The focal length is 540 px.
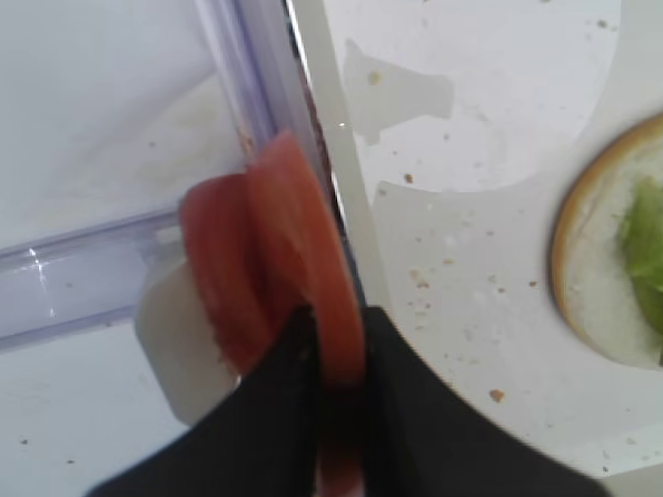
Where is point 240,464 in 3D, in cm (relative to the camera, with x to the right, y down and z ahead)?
(-1.0, 2.4, 6.3)

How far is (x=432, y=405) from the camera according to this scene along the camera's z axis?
78 millimetres

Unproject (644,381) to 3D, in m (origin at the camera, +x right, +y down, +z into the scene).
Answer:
(0.122, 0.052, 0.215)

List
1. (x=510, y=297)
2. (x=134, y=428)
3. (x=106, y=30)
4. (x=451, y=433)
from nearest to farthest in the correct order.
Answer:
(x=451, y=433)
(x=106, y=30)
(x=510, y=297)
(x=134, y=428)

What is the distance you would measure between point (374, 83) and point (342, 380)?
9.1 cm

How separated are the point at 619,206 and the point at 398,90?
74mm

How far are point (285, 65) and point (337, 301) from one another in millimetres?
83

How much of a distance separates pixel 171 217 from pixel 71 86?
4.6cm

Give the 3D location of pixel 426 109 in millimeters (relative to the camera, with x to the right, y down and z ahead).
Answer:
(28, -41, 157)

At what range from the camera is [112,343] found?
0.193 metres

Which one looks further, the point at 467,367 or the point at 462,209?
the point at 467,367

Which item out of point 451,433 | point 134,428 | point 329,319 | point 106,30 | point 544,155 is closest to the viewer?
point 451,433

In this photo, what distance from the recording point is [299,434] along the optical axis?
0.243 feet

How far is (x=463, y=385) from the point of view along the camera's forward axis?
0.210 metres

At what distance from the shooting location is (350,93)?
154 mm

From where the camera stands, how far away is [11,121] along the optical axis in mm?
154

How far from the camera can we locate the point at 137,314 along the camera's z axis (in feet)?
0.392

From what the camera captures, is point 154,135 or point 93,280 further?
point 93,280

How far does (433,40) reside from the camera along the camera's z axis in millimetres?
148

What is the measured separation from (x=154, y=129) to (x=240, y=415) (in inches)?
4.20

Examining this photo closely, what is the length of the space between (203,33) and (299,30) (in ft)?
0.086

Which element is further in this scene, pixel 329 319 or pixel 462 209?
pixel 462 209

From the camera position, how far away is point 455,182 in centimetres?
16.9
